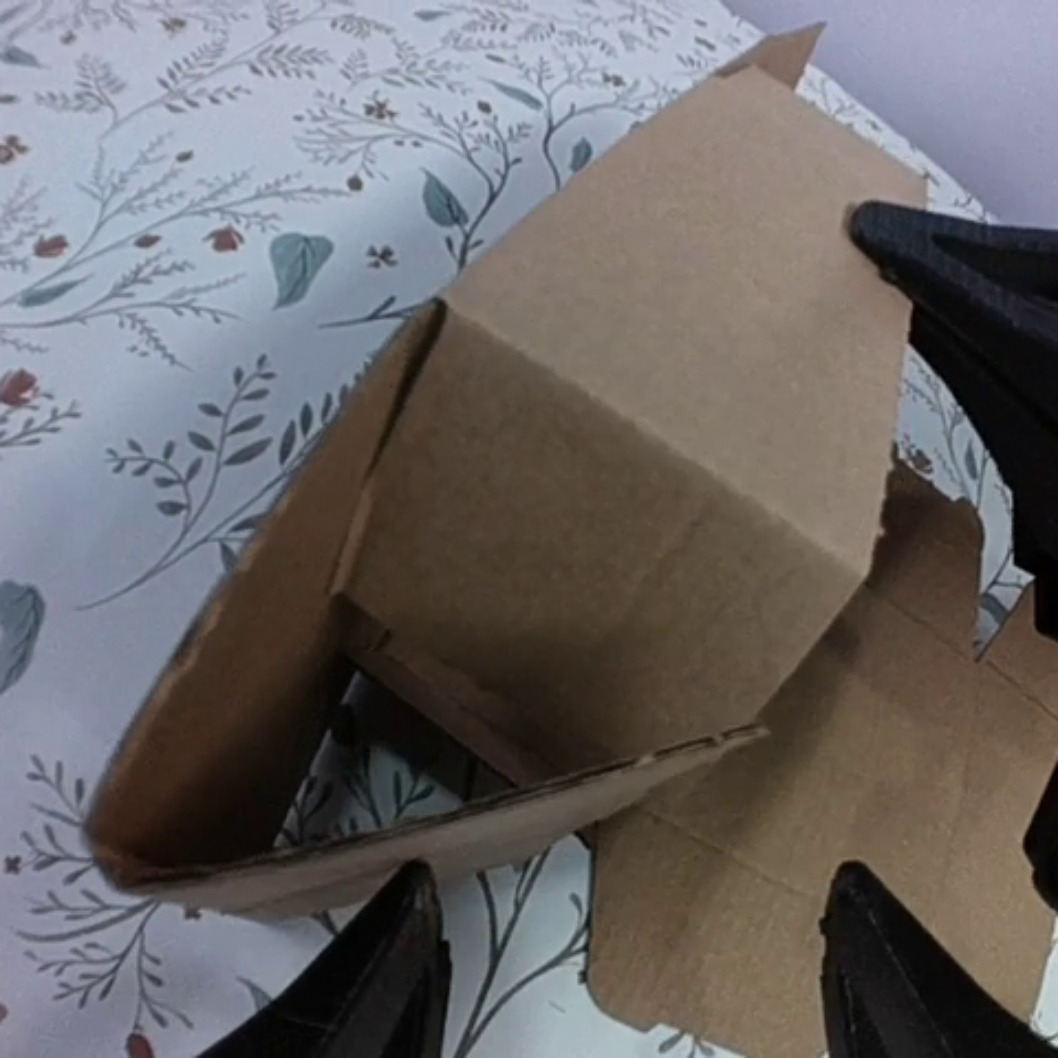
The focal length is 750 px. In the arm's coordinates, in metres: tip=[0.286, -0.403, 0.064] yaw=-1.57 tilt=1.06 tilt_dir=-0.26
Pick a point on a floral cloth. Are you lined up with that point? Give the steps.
Floral cloth: pixel (201, 199)
Spot straight below the gripper: (511, 916)
Gap right in the image: about -0.123 m
Gap up in the image: about 0.185 m
Image right, in the arm's axes = (cos(yaw), sin(yaw)) = (cos(-1.57), sin(-1.57)) = (0.001, -1.000)
Image up, in the arm's axes = (-sin(yaw), cos(yaw)) = (1.000, 0.001)
Move = gap right * image right + gap up * image up = -0.123 * (0.001, -1.000) + 0.185 * (1.000, 0.001) = (0.185, 0.123) m
Target = tip + move = (0.286, -0.403) + (0.185, 0.123) = (0.471, -0.280) m
Distance to move = sqrt(0.185^2 + 0.123^2) = 0.222 m
Lined up (within 0.02 m)? 0.222 >= 0.02, so no
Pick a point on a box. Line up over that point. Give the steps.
Box: pixel (587, 516)
Spot straight below the gripper: (511, 916)
Gap right in the image: about -0.017 m (as if seen from straight overhead; perspective puts the point's pixel right of the landing spot)
Gap up in the image: about 0.044 m
Image right, in the arm's axes = (cos(yaw), sin(yaw)) = (cos(-1.57), sin(-1.57)) = (0.001, -1.000)
Image up, in the arm's axes = (-sin(yaw), cos(yaw)) = (1.000, 0.001)
Move = gap right * image right + gap up * image up = -0.017 * (0.001, -1.000) + 0.044 * (1.000, 0.001) = (0.044, 0.017) m
Target = tip + move = (0.286, -0.403) + (0.044, 0.017) = (0.330, -0.386) m
Distance to move = sqrt(0.044^2 + 0.017^2) = 0.047 m
Lined up to begin with (within 0.02 m)? 0.047 >= 0.02, so no
